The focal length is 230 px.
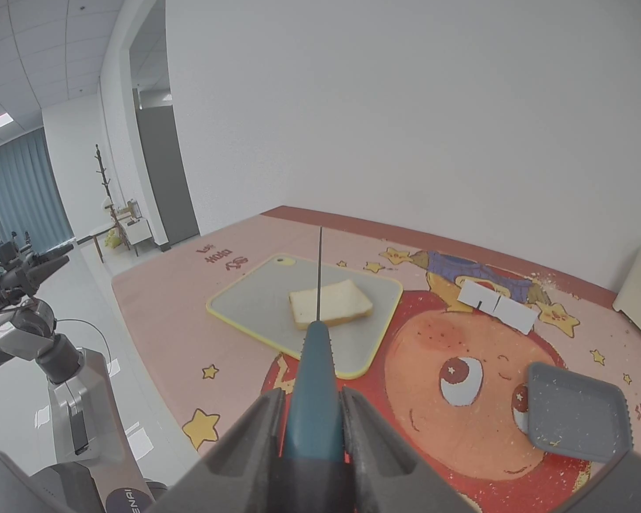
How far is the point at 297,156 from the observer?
68.8 centimetres

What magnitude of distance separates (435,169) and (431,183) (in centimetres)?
3.3

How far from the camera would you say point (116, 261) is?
2.296 meters

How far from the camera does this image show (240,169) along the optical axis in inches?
34.83

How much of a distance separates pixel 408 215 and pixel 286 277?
351 mm

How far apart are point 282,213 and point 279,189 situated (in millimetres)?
122

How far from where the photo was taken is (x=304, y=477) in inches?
1.85

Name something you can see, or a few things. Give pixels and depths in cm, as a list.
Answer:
- bread (329,301): 30.1 cm
- handle (312,386): 7.9 cm

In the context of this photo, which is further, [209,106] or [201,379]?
[209,106]

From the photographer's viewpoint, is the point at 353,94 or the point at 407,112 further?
the point at 353,94

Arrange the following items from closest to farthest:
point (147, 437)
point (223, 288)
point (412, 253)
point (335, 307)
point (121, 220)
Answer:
point (335, 307), point (223, 288), point (412, 253), point (147, 437), point (121, 220)

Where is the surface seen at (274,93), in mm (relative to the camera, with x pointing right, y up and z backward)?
(-141, 525, -635)

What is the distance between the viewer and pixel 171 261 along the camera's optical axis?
0.467 meters

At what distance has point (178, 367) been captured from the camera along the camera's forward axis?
0.221 metres

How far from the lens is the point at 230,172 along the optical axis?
93.7cm

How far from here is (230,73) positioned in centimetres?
70.1

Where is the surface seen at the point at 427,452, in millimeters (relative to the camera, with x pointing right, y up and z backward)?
(91, -160, -138)

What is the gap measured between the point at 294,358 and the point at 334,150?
1.810 feet
